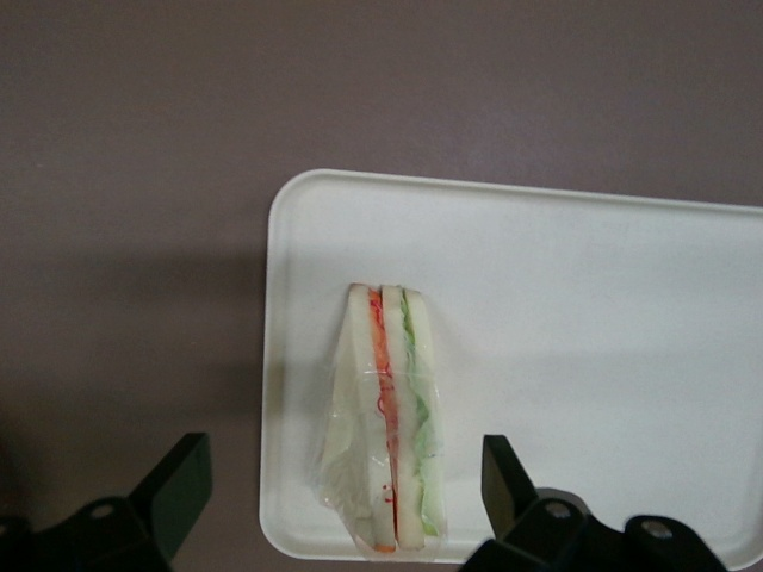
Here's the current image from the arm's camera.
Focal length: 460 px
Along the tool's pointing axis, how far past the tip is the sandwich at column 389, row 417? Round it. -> 8 centimeters.
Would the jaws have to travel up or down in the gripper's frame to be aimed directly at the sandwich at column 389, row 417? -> Down.
